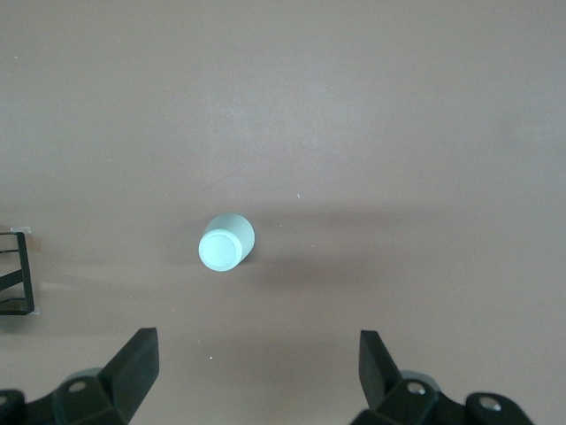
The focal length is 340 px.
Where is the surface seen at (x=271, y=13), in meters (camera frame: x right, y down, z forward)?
(-0.019, -0.278, 0.472)

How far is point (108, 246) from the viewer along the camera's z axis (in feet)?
1.733

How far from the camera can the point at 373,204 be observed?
20.11 inches

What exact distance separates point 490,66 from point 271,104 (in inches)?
12.31

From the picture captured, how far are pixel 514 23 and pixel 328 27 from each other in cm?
25.6

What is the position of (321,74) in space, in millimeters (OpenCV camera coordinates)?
(51, -197, 484)

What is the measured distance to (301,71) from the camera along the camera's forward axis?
483mm

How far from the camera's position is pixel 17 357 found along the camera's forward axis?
0.558 metres

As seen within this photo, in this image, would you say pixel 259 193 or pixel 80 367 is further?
pixel 80 367

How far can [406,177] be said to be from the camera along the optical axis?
19.83 inches

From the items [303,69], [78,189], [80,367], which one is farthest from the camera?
[80,367]

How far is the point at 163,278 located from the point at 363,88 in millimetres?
414

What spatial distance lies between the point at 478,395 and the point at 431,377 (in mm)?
530

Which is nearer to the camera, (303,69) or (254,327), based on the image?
(303,69)

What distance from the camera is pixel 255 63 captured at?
1.584 feet

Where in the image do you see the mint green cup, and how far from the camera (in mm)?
(225,244), 435 mm

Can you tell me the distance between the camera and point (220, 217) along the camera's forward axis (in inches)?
19.64

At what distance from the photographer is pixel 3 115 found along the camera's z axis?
500mm
